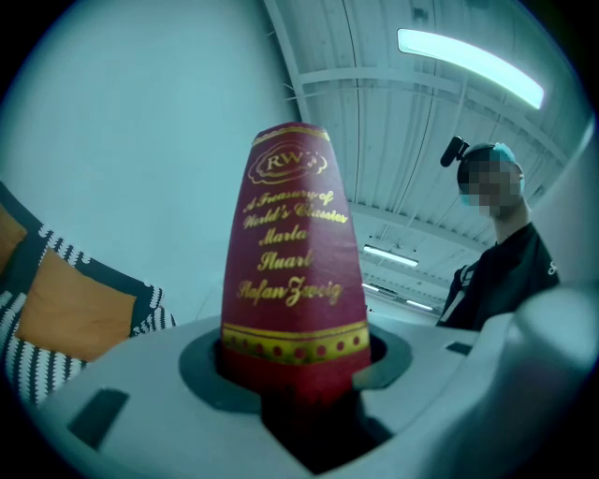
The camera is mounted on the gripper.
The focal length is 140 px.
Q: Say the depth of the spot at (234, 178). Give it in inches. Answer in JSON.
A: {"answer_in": 37.8}
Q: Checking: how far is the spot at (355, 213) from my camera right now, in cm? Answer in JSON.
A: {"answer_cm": 213.6}
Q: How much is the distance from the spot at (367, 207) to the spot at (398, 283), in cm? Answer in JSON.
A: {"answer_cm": 290.8}
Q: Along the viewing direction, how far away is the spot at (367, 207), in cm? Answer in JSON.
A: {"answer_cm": 206.1}
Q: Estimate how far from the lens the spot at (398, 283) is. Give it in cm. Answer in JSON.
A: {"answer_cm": 350.7}
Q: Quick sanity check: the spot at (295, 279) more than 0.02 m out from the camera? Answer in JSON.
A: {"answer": true}
